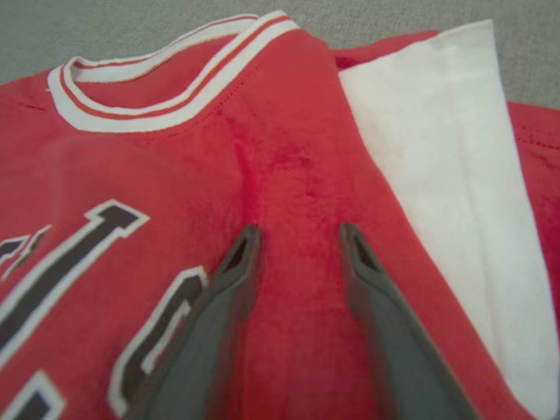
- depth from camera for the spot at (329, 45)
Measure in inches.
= 6.4
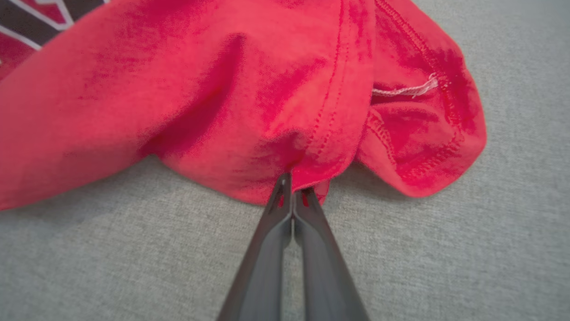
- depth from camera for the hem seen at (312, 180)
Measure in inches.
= 3.6
